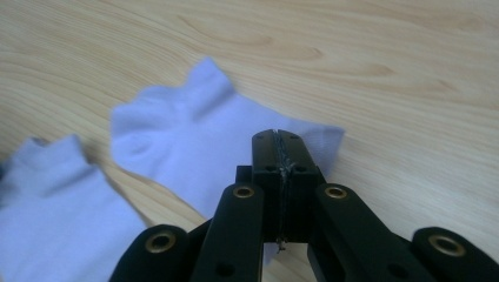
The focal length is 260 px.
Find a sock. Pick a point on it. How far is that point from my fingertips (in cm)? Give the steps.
Where the fingertips would meet: pixel (269, 155), depth ≈ 11.2 cm
Sock: pixel (184, 128), depth ≈ 17.6 cm
Forward = object depth - fingertip depth = 17.6 - 11.2 = 6.4 cm
Right of the fingertips ≈ -5.3 cm
Down from the fingertips ≈ -1.5 cm
Total distance = √(forward² + right² + down²) = √(6.4² + (-5.3)² + (-1.5)²) = 8.4 cm
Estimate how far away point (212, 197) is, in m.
0.150
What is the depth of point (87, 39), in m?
0.246
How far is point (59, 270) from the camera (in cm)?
15.0
